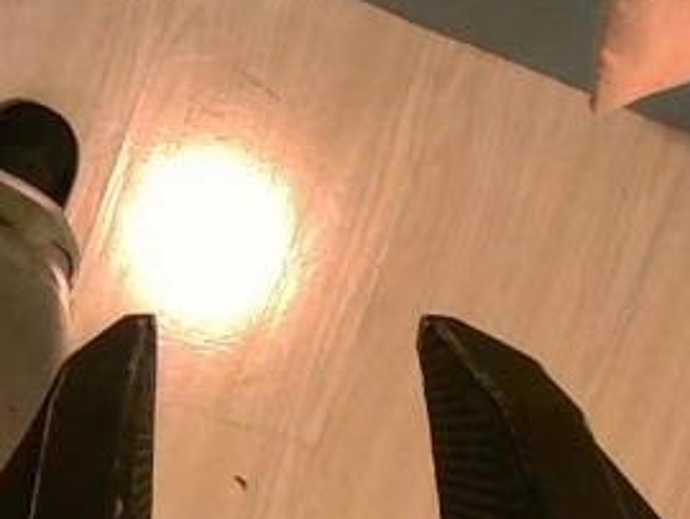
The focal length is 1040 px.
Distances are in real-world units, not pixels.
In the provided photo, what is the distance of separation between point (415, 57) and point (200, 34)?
134 millimetres

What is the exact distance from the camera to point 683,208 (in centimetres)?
72.4

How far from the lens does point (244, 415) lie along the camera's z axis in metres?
0.67

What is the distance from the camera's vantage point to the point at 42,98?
59.0 cm

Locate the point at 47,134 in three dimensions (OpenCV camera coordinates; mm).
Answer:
(-174, -72, 579)

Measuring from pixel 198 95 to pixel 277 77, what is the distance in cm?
5.0

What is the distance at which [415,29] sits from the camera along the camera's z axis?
640mm

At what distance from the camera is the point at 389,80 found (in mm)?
644

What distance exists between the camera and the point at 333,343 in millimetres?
673

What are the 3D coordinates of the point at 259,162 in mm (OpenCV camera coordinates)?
(-55, -60, 634)

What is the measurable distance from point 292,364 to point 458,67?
21.4 centimetres

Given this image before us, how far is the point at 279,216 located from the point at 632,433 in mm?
297

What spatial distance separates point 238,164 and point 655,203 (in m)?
0.28

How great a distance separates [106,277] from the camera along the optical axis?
2.044 feet

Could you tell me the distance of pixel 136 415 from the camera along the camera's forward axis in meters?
0.09

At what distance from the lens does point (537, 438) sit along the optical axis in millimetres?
88

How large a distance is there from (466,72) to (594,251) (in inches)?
5.97

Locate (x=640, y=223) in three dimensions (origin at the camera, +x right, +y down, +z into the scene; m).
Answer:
(0.191, -0.024, 0.717)
